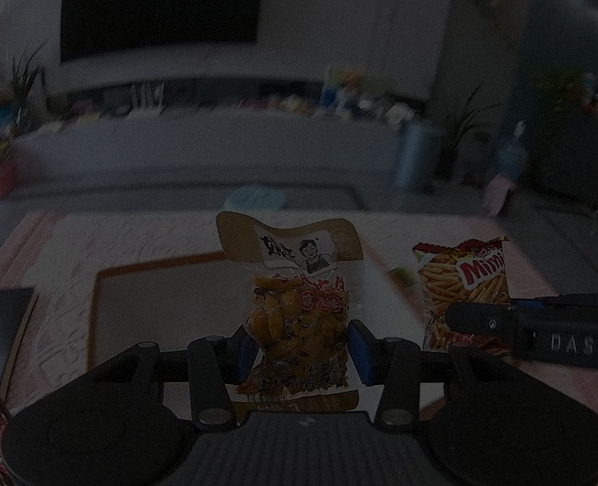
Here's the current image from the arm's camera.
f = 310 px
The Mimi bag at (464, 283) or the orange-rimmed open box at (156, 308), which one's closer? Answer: The Mimi bag.
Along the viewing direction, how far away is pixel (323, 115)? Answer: Roughly 168.2 cm.
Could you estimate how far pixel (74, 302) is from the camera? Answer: Roughly 36.6 cm.
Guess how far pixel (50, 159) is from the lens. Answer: Roughly 140.1 cm.
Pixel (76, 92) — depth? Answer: Roughly 143.8 cm.
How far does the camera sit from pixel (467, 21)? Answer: Roughly 150.0 cm.
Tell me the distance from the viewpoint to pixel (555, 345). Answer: Roughly 9.1 cm.
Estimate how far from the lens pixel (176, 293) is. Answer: Roughly 31.9 cm.
